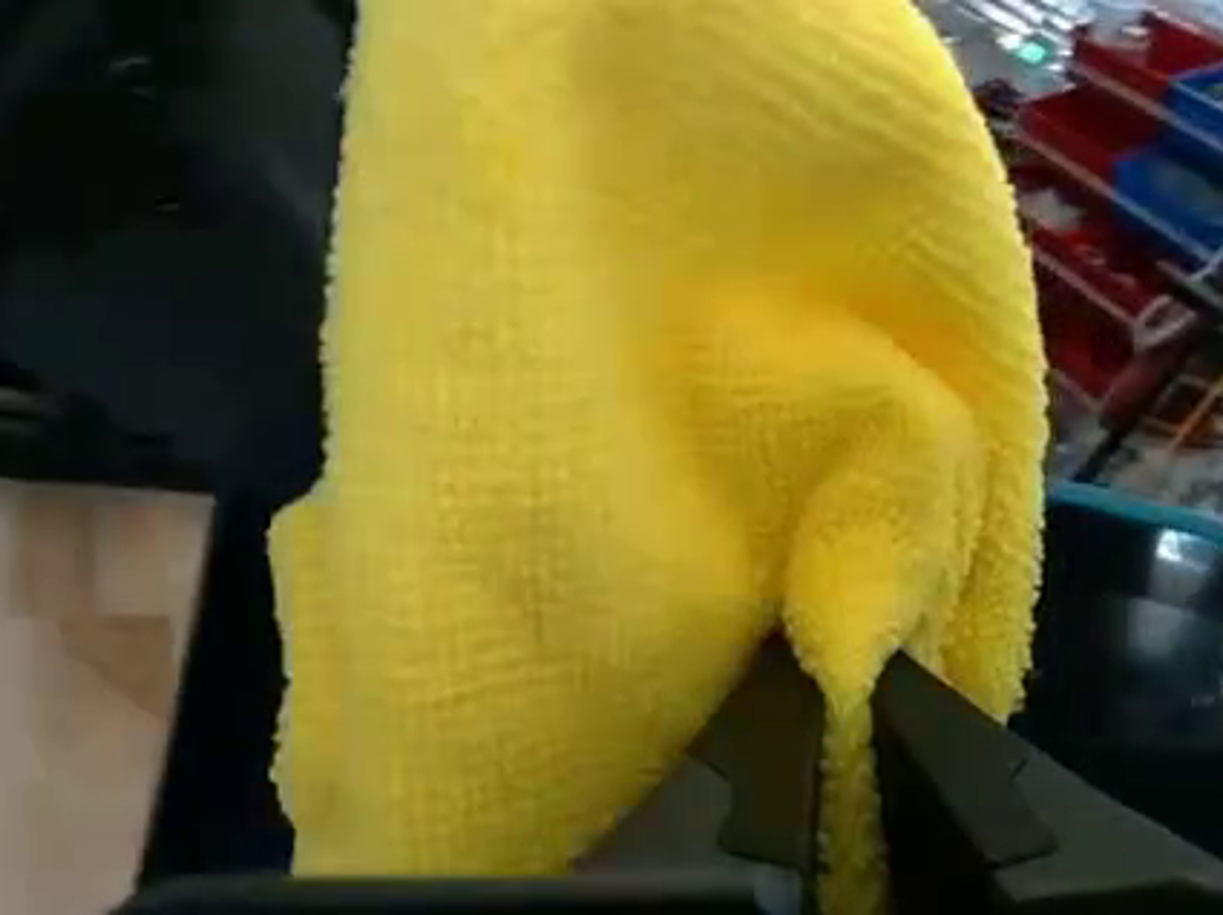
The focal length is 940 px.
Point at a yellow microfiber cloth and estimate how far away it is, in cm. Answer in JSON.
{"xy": [686, 355], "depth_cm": 9.9}
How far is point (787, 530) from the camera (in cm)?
9.9
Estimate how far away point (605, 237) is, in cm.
9.5
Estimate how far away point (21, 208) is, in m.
0.112
